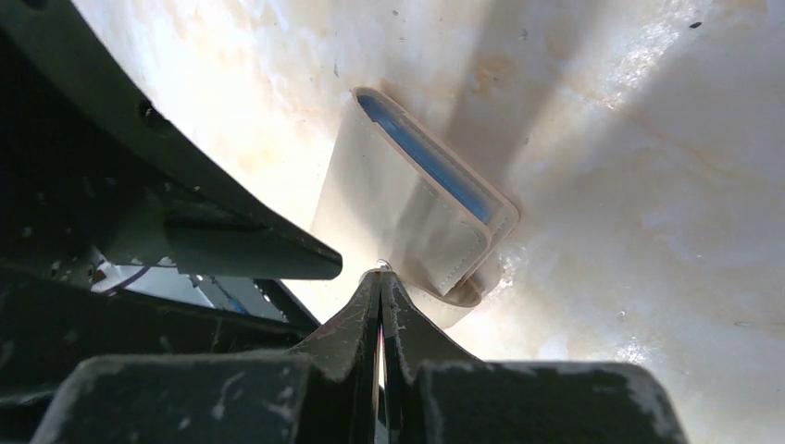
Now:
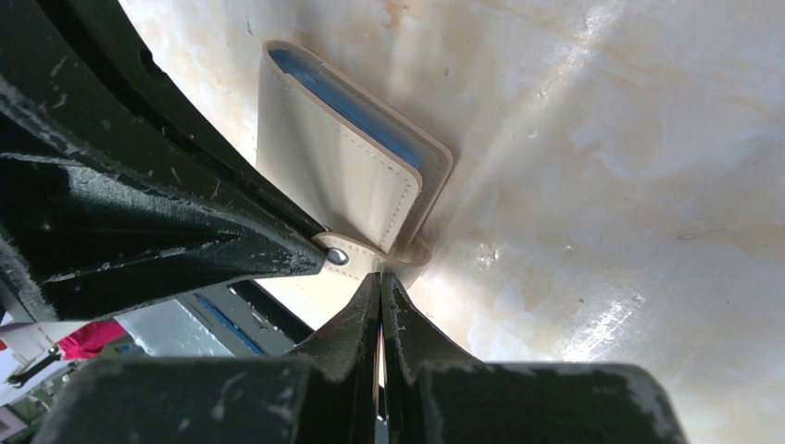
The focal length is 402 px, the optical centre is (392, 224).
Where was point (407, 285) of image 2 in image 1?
[451, 321]
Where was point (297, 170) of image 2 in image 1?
[366, 206]
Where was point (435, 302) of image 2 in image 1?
[477, 342]
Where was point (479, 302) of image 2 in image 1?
[522, 349]
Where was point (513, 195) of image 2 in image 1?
[574, 259]
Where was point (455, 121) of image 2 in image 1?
[528, 185]
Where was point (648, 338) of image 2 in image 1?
[691, 410]
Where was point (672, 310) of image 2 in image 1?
[720, 388]
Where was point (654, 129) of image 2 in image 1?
[725, 224]
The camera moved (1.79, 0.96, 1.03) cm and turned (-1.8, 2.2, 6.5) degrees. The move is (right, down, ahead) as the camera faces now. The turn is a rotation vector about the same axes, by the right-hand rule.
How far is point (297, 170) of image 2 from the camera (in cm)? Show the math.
Same point in image 1: (366, 206)
Lens distortion: small
Corrected for the turn = (366, 206) rotated by (1.8, -2.2, -6.5) degrees = (348, 197)
Disparity in x = 348 − 297 = 51 px
Pixels from centre = 348 − 392 = -44 px
Depth = (focal length × move right − pixels from centre × move ahead) ÷ disparity = (402 × 1.79 − (-44) × 1.03) ÷ 51 = (719.58 − (-45.32)) ÷ 51 = 764.9 ÷ 51 = 15.0 cm
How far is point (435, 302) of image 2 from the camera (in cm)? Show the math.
Same point in image 1: (477, 342)
Lens distortion: small
Corrected for the turn = (477, 342) rotated by (1.8, -2.2, -6.5) degrees = (472, 318)
Disparity in x = 472 − 435 = 37 px
Pixels from centre = 472 − 392 = 80 px
Depth = (focal length × move right − pixels from centre × move ahead) ÷ disparity = (402 × 1.79 − 80 × 1.03) ÷ 37 = (719.58 − 82.4) ÷ 37 = 637.18 ÷ 37 = 17.2 cm
